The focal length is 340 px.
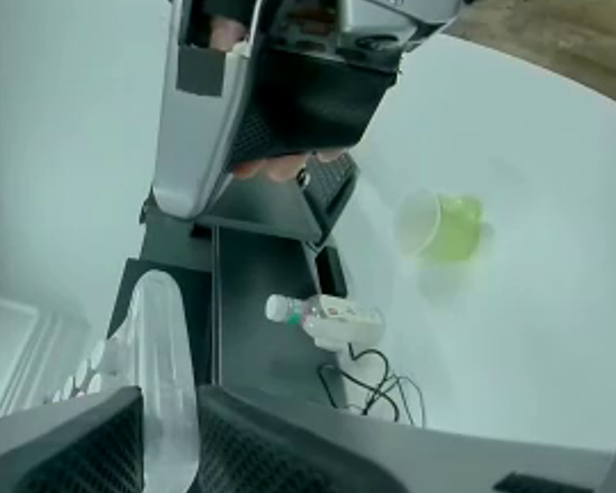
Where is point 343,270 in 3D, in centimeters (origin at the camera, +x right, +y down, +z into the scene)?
(7.6, 5.1, 78.0)

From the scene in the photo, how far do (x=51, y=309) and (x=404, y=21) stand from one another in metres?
4.012

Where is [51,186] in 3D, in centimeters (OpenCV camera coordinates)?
(-203.8, -49.0, 222.2)

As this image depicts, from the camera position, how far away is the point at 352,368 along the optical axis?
66.0cm

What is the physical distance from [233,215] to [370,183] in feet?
1.026

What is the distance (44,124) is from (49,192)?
2.022 feet

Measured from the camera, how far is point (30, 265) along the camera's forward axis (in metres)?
2.595

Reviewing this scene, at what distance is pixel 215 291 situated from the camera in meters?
0.673

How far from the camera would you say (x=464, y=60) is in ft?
1.808

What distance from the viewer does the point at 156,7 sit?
177.5 centimetres

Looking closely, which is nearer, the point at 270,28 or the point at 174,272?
the point at 270,28

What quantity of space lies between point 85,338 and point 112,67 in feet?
9.265

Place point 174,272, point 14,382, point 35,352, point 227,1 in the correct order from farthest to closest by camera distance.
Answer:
1. point 35,352
2. point 14,382
3. point 174,272
4. point 227,1

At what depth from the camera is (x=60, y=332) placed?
2.956m

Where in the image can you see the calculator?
(160, 395)

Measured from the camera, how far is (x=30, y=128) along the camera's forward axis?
1.919 meters

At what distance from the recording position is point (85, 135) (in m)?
2.096

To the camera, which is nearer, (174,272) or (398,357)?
(398,357)
